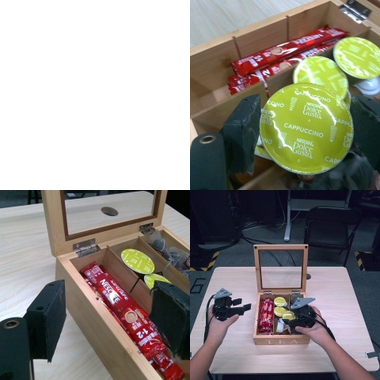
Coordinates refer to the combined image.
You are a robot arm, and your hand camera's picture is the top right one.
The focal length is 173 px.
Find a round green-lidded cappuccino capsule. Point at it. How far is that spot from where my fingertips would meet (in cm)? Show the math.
Where the fingertips would meet: pixel (303, 104), depth: about 11.2 cm
Round green-lidded cappuccino capsule: pixel (305, 128), depth: about 7.9 cm
Forward = object depth - fingertip depth = 7.9 - 11.2 = -3.3 cm
Right of the fingertips: about -0.2 cm
Down from the fingertips: about 0.9 cm
Total distance = sqrt(forward^2 + right^2 + down^2) = sqrt((-3.3)^2 + (-0.2)^2 + 0.9^2) = 3.4 cm
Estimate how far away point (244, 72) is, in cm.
18.4
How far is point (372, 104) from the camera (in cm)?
8.0
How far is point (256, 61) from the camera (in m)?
0.19
